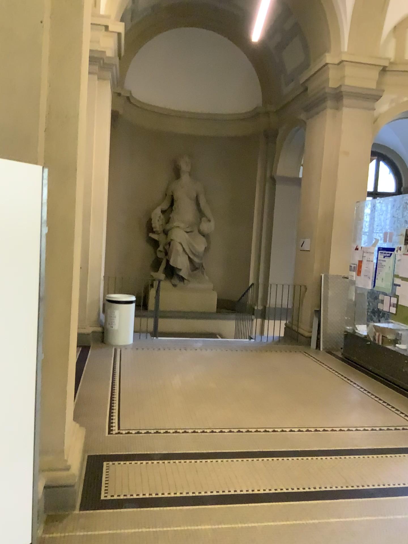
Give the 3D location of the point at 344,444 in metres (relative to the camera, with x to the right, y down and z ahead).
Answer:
(1.18, 1.50, 3.81)

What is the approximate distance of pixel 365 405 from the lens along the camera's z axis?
4.74 metres

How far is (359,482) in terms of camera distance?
3.22 m

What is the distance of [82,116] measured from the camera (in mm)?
2779

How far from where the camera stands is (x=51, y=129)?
2.56 metres

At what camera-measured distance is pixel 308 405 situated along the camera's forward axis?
463cm

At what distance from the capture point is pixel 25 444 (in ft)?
6.91

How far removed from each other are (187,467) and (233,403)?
4.52 ft

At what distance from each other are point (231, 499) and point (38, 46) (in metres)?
2.90

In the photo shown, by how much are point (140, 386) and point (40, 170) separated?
11.1 ft

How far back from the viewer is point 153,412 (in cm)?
425

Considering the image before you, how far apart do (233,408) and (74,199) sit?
2.74 meters

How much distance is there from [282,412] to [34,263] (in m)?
3.17

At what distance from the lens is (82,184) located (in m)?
2.99

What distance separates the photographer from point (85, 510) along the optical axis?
2697 millimetres

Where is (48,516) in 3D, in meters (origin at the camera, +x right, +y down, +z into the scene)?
(-0.87, 1.42, 2.57)

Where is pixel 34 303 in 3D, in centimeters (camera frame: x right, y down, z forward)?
(-76, 17, 205)

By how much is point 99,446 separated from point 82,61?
2.74 meters
